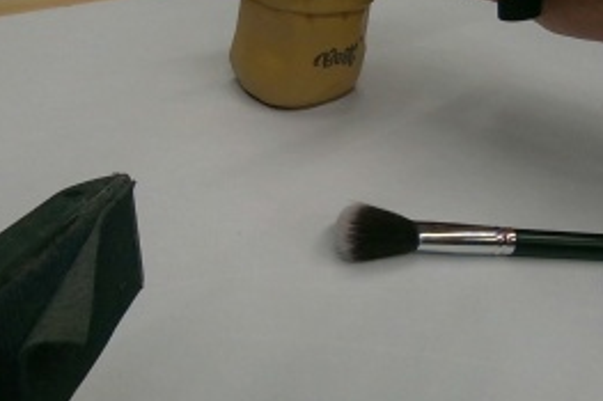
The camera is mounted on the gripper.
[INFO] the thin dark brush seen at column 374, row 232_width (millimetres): 20
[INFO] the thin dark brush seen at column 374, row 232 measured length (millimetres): 35
